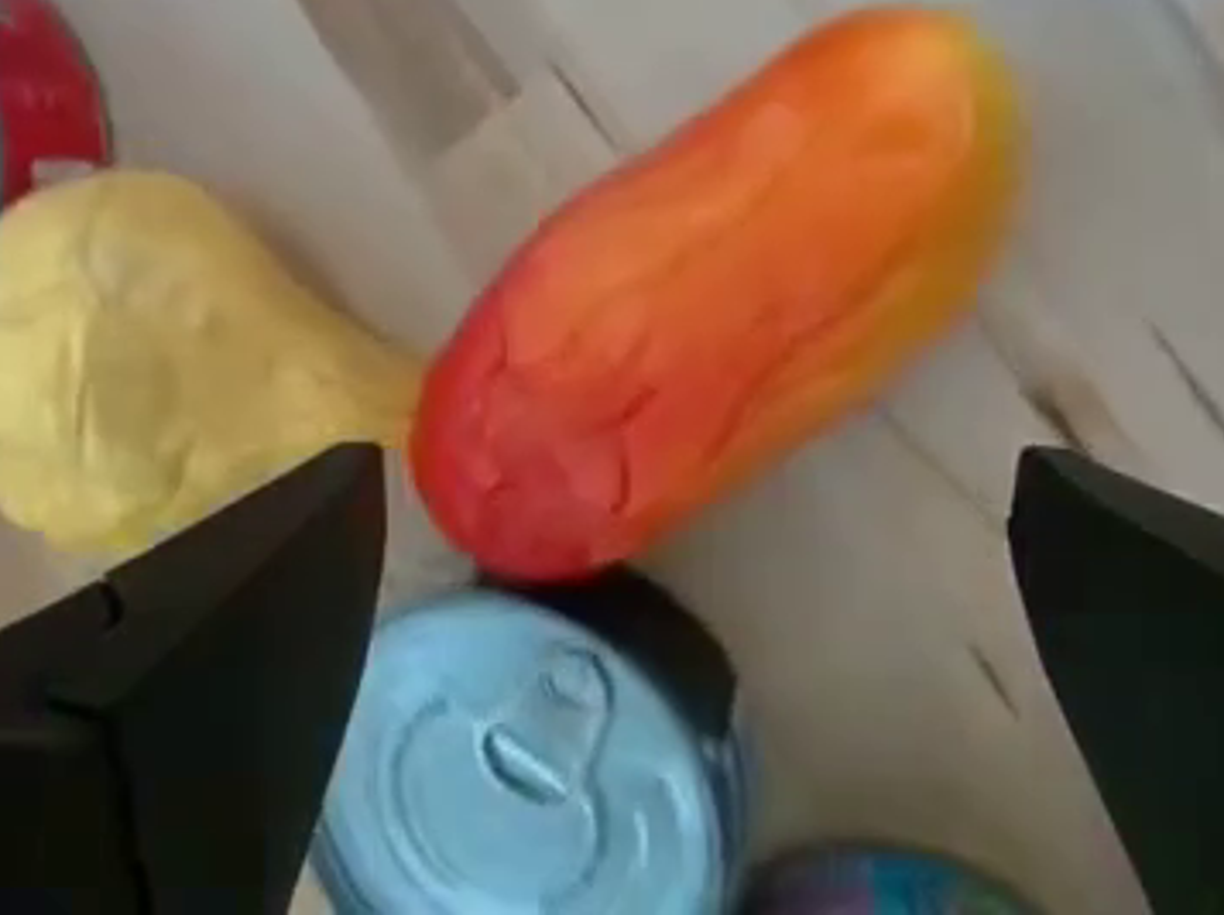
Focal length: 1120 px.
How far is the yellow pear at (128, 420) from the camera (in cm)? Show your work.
Actual size ≈ 6.6 cm
Edge pixels: (40, 534), (266, 245)
Size in the image = sqrt((266 - 40)^2 + (534 - 245)^2) = 367 px
Depth = focal length * actual size / size in the image = 1120 * 6.6 / 367 = 20.1 cm
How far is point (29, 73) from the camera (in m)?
0.231
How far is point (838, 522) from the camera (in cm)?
20.6
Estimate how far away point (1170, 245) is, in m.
0.182
